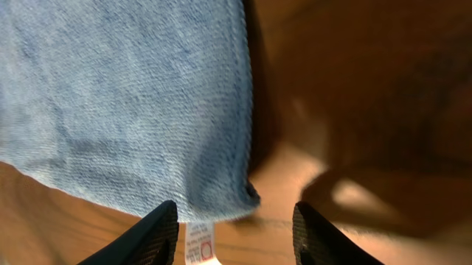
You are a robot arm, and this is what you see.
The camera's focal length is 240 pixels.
In the gripper frame, what is the left/right and up/down move toward the blue cloth at (127, 89) (inches)? Reply in plain English.
Slide 2.1 in to the left and 1.6 in up.
After going 3.7 in forward, am I still short of the blue cloth at (127, 89)?
Nope
